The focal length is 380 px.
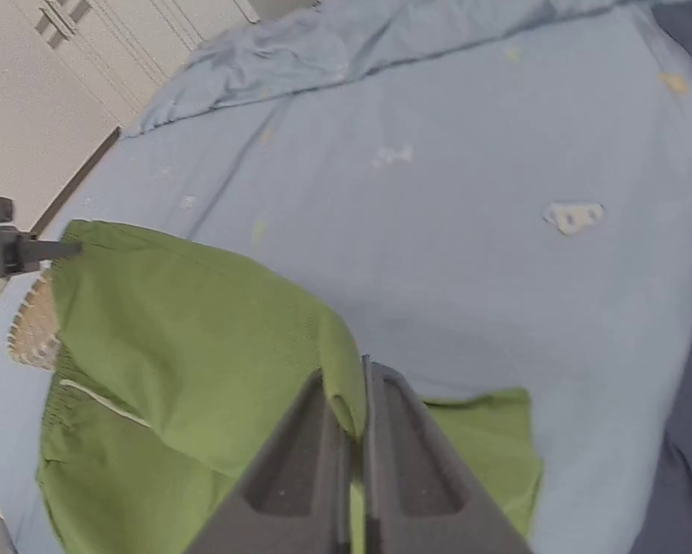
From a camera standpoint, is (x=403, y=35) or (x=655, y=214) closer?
(x=655, y=214)

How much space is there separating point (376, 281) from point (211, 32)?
1437 millimetres

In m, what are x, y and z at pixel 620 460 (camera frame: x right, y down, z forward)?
(0.164, 0.122, 0.205)

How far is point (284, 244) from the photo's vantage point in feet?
1.515

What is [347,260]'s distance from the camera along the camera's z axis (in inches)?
15.83

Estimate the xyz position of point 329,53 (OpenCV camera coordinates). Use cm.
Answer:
(-3.2, -40.8, 62.9)

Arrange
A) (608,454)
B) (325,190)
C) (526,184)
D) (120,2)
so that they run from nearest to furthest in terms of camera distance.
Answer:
1. (608,454)
2. (526,184)
3. (325,190)
4. (120,2)

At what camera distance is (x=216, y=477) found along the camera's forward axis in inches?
12.19

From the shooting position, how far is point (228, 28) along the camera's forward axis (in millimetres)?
1237

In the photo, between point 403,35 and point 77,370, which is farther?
point 403,35

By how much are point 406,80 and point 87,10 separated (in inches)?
71.28

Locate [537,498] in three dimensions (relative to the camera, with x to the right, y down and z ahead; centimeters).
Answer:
(11.5, 14.3, 21.8)

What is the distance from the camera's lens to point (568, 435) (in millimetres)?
230

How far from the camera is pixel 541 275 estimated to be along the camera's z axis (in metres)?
0.291

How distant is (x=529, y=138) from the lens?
35.9cm

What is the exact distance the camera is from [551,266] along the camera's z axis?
0.290 m

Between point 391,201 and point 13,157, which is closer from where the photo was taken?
point 391,201

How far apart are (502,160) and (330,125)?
29.4cm

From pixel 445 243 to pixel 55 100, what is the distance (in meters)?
3.135

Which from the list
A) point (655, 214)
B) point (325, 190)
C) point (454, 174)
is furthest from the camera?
point (325, 190)

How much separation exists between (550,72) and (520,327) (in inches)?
12.63

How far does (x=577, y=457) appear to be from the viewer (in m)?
0.221
